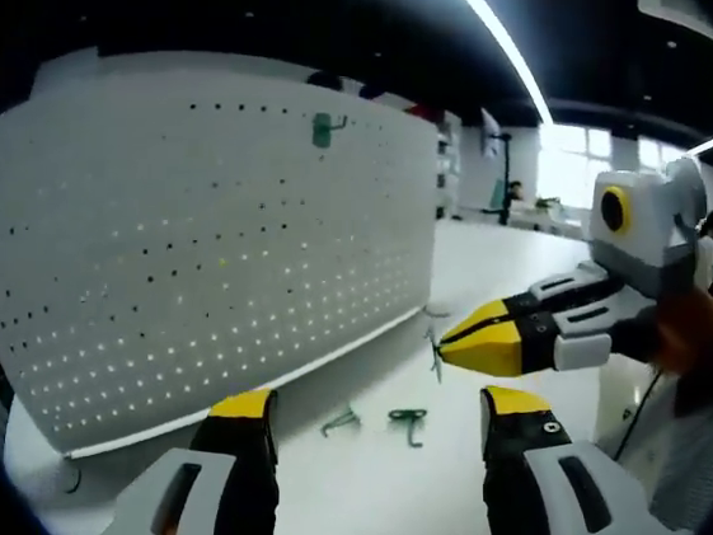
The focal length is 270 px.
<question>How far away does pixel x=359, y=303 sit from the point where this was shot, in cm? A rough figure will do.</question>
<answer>41 cm</answer>
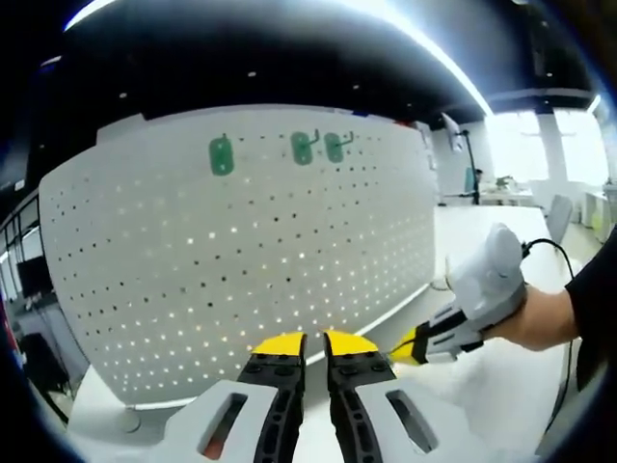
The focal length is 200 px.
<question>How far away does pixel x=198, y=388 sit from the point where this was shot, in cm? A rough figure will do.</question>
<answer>20 cm</answer>
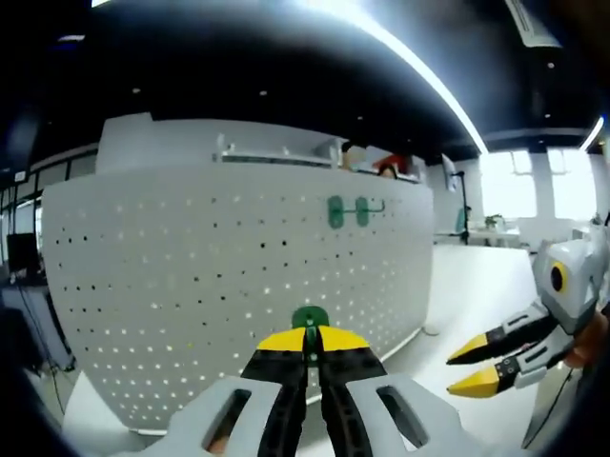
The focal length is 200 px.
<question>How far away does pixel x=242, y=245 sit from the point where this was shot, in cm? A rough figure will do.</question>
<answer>21 cm</answer>
